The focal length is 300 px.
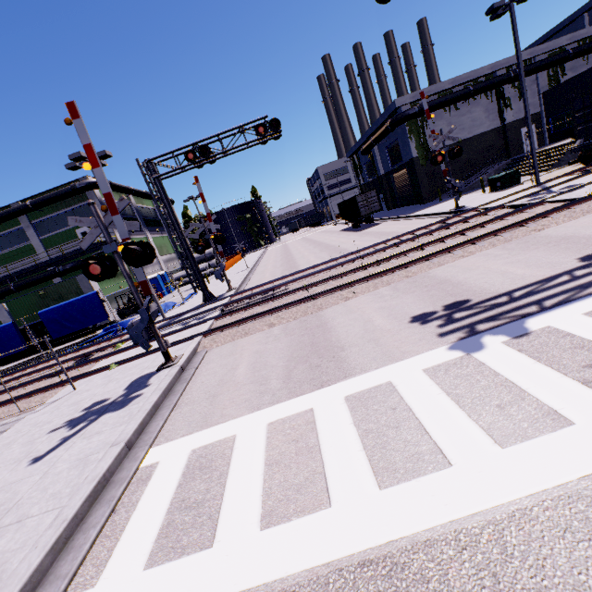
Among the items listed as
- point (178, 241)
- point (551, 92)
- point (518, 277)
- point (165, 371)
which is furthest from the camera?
point (551, 92)

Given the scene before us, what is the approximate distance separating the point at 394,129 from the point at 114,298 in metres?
33.7

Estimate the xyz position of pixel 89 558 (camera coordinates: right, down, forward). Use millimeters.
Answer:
(-2604, 3303, 3729)

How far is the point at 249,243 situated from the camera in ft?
251

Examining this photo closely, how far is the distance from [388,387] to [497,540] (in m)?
2.49

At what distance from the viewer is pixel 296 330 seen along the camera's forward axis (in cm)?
900

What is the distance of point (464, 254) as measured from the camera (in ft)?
33.8

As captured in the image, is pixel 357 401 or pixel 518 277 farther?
pixel 518 277

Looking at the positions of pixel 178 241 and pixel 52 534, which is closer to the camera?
pixel 52 534

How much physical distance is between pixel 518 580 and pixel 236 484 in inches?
123

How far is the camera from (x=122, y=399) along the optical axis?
308 inches

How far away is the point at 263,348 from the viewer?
857cm

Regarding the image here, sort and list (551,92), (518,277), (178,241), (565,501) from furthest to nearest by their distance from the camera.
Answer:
(551,92) → (178,241) → (518,277) → (565,501)

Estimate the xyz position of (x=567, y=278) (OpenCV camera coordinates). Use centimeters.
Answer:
(575, -36, 627)

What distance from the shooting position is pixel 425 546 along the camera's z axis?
8.58ft

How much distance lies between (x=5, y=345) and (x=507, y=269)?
27.0 metres

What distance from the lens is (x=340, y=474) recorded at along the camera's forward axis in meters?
3.61

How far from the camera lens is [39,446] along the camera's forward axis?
681cm

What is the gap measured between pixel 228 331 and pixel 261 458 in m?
6.89

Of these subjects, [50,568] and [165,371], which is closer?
[50,568]

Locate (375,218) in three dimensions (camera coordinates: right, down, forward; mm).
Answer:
(9660, -9435, 36156)

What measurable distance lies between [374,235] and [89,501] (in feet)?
75.6

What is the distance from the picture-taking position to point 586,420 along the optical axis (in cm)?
319
